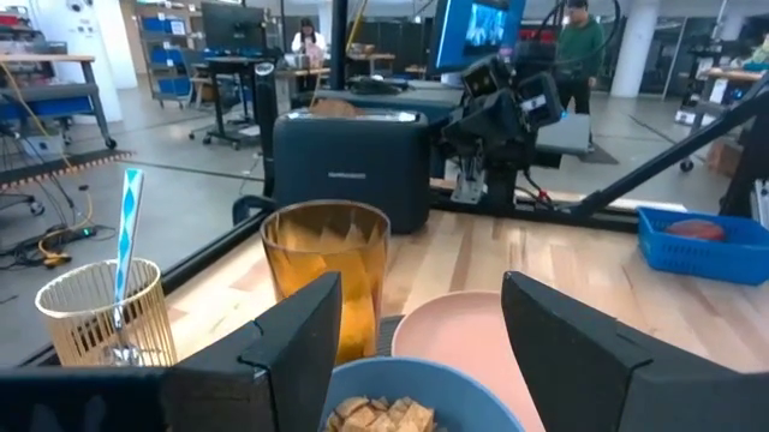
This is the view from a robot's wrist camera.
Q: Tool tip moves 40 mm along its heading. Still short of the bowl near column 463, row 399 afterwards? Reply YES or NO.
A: YES
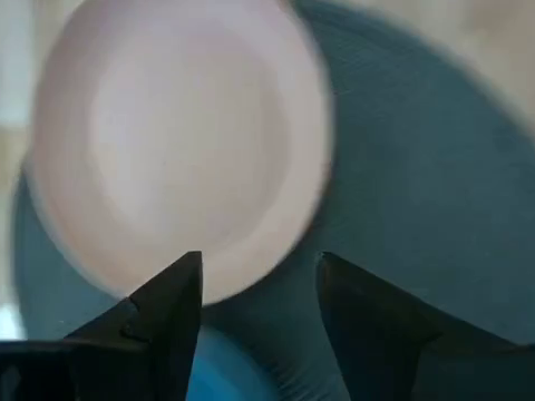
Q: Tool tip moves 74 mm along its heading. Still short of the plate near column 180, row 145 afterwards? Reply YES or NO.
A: YES
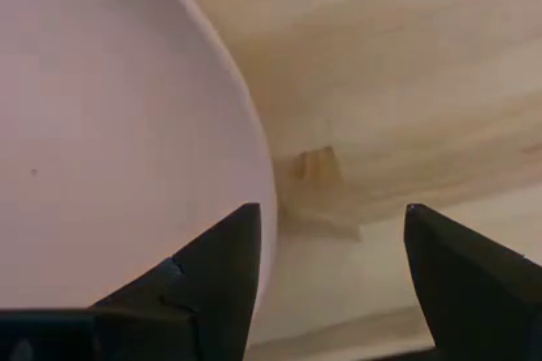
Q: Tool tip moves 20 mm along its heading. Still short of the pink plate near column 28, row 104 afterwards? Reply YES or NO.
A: YES
